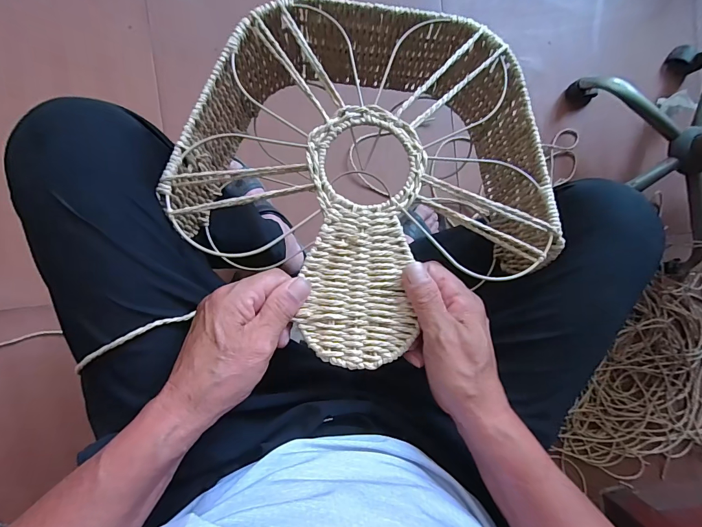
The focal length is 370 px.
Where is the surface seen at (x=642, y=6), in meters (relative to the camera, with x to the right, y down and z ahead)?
(0.639, -0.561, 0.851)

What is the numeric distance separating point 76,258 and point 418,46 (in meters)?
0.385

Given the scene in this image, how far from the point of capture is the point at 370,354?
32.1 centimetres

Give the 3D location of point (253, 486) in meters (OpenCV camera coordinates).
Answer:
(-0.073, 0.166, 0.270)

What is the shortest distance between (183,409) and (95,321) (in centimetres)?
11.2

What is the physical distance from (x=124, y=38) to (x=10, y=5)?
21.0 cm

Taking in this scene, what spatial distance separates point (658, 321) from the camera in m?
0.821

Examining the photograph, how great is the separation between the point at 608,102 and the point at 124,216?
96.2cm

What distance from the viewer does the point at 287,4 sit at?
36.9 centimetres

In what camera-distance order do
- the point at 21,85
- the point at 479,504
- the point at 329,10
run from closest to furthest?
the point at 479,504 → the point at 329,10 → the point at 21,85

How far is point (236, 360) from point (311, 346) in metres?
0.070

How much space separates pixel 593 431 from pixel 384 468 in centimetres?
77.6

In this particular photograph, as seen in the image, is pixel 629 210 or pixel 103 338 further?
pixel 629 210

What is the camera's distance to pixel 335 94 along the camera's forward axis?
0.356m

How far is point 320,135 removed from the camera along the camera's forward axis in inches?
13.65

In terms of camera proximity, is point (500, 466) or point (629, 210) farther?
point (629, 210)

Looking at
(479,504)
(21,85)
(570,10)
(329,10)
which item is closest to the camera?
(479,504)

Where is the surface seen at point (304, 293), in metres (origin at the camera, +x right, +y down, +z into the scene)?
(-0.040, 0.026, 0.316)

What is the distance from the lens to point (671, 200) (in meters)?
0.808

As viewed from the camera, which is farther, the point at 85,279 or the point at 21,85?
the point at 21,85

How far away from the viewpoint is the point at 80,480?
0.244 m

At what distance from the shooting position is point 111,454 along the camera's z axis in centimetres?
24.6

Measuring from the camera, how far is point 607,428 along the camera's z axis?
82.8 centimetres
